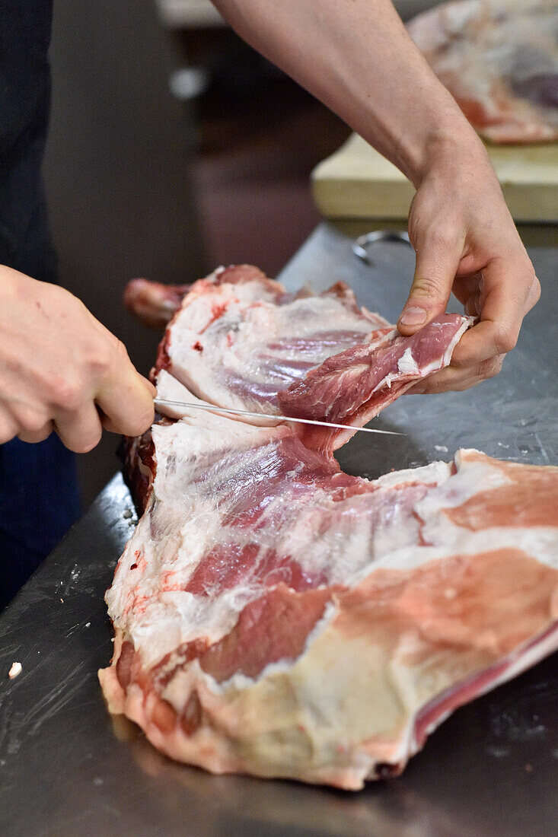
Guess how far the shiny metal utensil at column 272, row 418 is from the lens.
871 millimetres
